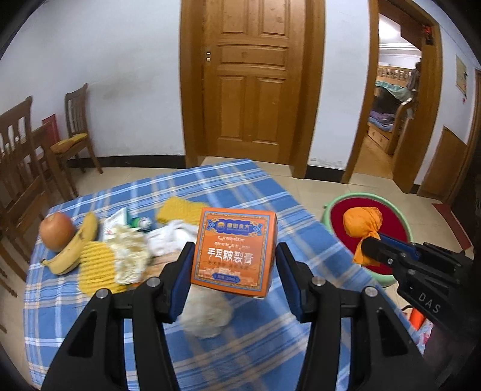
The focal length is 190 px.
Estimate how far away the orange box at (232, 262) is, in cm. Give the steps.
Actual span ≈ 4.6 cm
Opposite edges: (228, 293), (241, 209)
Span in the image = √((241 - 228)² + (293 - 209)²) = 85 px
Distance = focal length · actual span / span in the image = 190 · 4.6 / 85 = 10.3 cm
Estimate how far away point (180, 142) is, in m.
1.387
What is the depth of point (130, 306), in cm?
6.2
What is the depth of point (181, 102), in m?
1.164
